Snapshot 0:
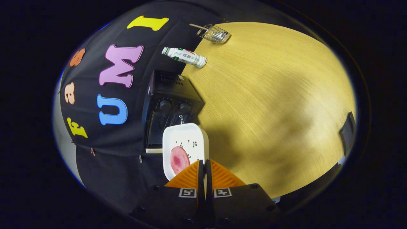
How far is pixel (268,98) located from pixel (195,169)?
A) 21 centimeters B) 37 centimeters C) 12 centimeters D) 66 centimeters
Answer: A
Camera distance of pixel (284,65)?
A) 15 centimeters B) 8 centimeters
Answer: A
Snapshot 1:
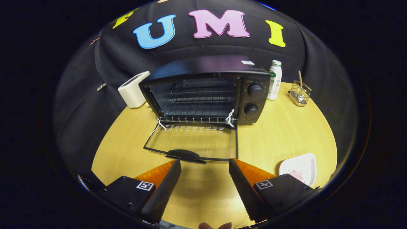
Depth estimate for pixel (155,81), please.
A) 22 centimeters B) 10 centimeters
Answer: A
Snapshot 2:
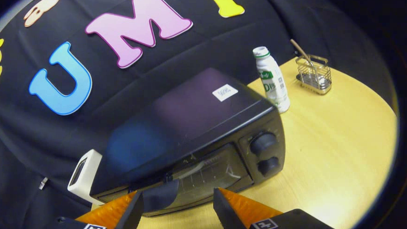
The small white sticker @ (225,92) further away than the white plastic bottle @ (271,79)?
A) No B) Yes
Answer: A
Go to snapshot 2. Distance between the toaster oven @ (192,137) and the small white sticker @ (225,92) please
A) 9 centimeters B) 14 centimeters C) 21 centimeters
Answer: A
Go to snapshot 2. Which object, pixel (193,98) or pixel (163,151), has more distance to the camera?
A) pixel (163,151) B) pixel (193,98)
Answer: B
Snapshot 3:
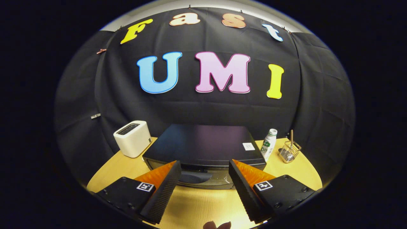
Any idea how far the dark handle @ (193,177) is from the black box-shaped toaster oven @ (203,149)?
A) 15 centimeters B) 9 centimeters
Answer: B
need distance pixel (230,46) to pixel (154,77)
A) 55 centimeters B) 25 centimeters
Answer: A
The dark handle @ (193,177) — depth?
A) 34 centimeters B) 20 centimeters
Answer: B
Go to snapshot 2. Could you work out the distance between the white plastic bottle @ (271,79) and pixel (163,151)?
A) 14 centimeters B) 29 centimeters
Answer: B
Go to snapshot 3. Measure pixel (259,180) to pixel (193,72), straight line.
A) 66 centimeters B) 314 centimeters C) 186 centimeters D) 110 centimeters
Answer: A
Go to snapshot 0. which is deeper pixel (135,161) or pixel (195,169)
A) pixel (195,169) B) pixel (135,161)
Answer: B
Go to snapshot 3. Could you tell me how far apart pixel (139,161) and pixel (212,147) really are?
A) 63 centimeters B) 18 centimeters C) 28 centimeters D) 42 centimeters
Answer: D
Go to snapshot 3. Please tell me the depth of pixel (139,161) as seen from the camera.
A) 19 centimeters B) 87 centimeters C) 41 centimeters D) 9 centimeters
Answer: C
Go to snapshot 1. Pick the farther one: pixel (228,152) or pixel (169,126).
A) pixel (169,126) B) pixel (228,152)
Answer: A
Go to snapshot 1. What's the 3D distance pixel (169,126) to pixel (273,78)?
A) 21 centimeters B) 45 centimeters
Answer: B
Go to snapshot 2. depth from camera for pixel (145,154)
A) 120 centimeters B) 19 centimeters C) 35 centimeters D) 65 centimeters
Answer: B
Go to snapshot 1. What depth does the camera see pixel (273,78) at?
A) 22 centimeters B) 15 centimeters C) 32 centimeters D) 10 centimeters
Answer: C
